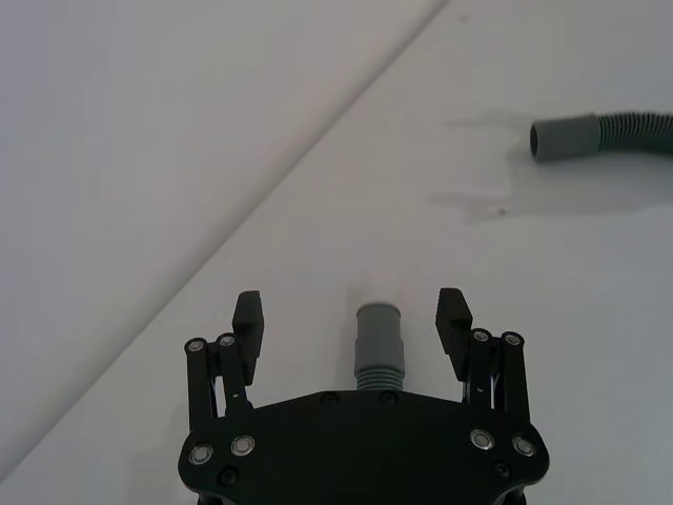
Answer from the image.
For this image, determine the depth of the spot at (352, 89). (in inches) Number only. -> 15.1
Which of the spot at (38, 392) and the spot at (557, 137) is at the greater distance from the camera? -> spot at (557, 137)
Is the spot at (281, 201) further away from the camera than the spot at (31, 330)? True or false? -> true
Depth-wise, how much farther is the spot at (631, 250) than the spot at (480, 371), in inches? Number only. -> 3.9
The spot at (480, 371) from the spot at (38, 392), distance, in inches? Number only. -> 8.3
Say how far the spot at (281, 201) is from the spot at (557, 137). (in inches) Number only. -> 7.4
